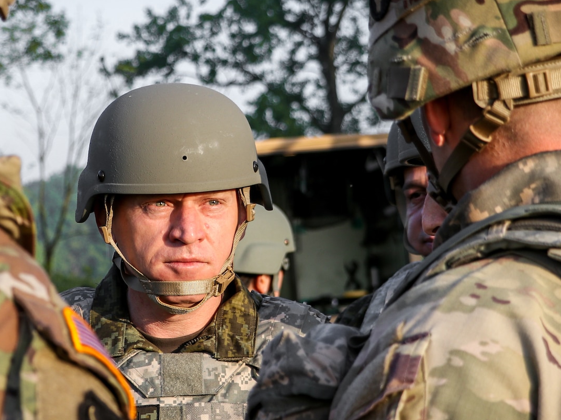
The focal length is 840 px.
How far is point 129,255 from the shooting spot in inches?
150

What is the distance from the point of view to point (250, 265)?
19.0 ft

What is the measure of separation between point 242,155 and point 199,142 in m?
0.24

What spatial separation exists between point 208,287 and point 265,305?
0.44 metres

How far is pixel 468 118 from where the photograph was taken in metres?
2.37

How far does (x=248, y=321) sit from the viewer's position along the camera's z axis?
3.90 metres

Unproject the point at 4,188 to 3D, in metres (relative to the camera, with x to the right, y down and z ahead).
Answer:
(-0.59, -0.05, 1.77)

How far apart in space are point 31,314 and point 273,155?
8.26 meters

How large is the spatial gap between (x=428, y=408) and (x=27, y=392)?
2.85ft

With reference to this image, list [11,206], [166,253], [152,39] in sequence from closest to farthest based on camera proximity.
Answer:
1. [11,206]
2. [166,253]
3. [152,39]

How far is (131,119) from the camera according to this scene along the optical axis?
3.96 meters

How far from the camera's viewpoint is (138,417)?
3582 millimetres

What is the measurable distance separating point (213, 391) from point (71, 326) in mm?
2055

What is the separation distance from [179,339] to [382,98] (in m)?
1.77

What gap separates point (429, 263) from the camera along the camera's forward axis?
2145 millimetres

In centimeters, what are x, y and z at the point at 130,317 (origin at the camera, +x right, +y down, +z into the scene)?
(-70, 50, 390)

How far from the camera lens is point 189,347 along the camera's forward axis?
3.79 meters

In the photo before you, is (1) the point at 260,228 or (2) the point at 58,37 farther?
(2) the point at 58,37

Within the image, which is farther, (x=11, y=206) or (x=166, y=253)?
(x=166, y=253)

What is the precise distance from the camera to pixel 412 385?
1.85 m

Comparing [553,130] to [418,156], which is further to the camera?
[418,156]

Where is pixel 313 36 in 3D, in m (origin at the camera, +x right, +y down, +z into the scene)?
(0.90, -4.73, 23.12)

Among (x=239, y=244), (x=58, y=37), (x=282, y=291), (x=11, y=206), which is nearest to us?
(x=11, y=206)
